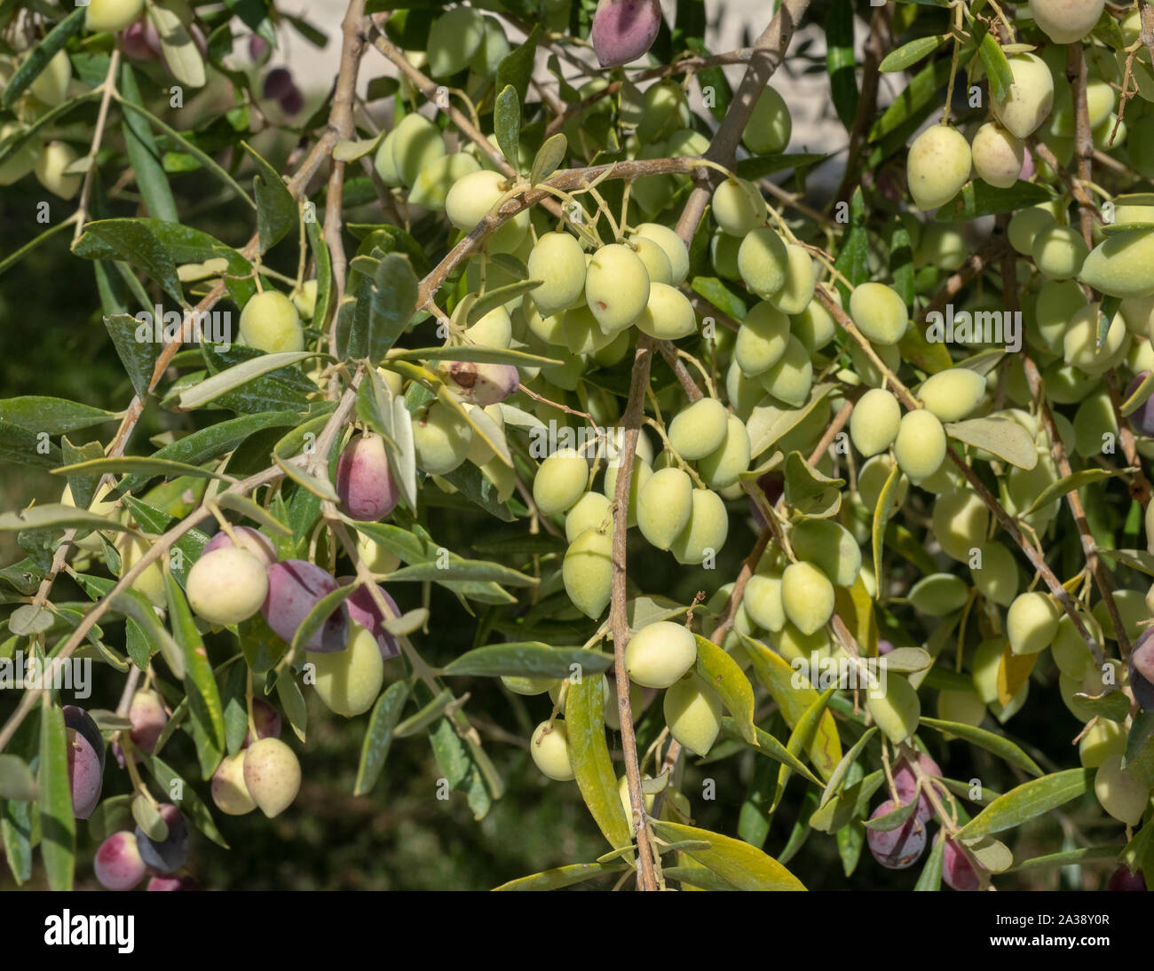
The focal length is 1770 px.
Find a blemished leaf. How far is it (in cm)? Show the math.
Pixel: (56, 800)
Opposite edges: (46, 698), (60, 889)
Span in the image = √((60 - 46)² + (889 - 698)²) = 192 px
Physical span ≈ 3.8 cm
Distance = focal length × physical span / span in the image = 1770 × 3.8 / 192 = 35.0 cm
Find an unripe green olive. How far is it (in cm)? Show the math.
Pixel: (350, 674)
Opposite edges: (338, 714), (364, 627)
Span in the image = √((364 - 338)² + (714 - 627)²) = 91 px
Physical span ≈ 1.9 cm
Distance = focal length × physical span / span in the image = 1770 × 1.9 / 91 = 37.0 cm
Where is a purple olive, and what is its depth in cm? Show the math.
Pixel: (83, 760)
Opposite edges: (80, 708), (88, 817)
Span in the image = √((88 - 80)² + (817 - 708)²) = 109 px
Physical span ≈ 2.5 cm
Distance = focal length × physical span / span in the image = 1770 × 2.5 / 109 = 40.6 cm
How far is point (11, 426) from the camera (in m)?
0.405
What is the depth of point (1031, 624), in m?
0.451
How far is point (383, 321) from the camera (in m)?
0.362
